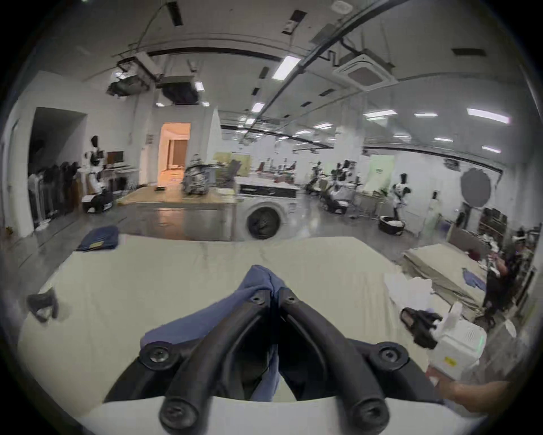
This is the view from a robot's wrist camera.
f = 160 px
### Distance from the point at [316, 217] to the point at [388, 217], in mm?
Around 1982 millimetres, point to point.

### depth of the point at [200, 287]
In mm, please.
Estimated at 538 millimetres.

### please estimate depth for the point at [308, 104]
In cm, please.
Somewhere near 712.4 centimetres.

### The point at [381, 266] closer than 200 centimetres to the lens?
yes

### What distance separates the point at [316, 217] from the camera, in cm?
It's about 377.9 centimetres away.

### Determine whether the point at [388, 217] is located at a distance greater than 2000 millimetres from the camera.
yes

